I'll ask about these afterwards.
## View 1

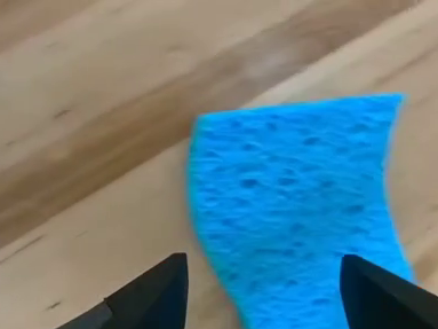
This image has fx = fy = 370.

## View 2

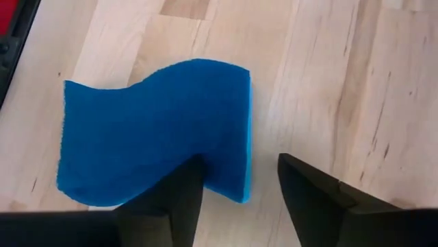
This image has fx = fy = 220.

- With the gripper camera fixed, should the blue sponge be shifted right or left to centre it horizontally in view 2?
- Right.
